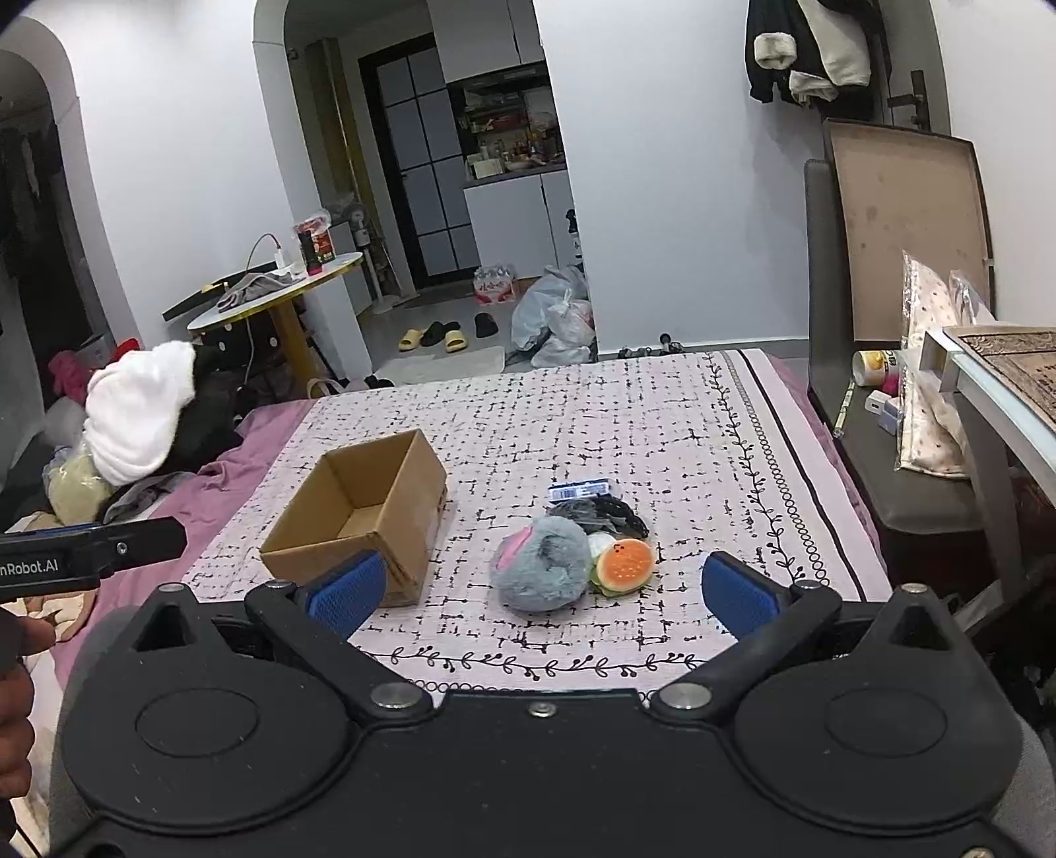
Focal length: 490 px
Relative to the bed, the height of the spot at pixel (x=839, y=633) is 11.8 inches.
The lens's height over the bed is 14.9 inches.
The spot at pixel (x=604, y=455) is 0.0 inches above the bed.
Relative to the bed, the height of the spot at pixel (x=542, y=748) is 12.8 inches.
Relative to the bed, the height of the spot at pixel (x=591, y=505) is 1.4 inches.
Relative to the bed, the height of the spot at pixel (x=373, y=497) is 1.0 inches.
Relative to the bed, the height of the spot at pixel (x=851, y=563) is 0.7 inches.
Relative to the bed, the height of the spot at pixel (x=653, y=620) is 0.0 inches.
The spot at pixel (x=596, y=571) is 1.0 inches above the bed.
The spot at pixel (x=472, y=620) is 0.6 inches above the bed.
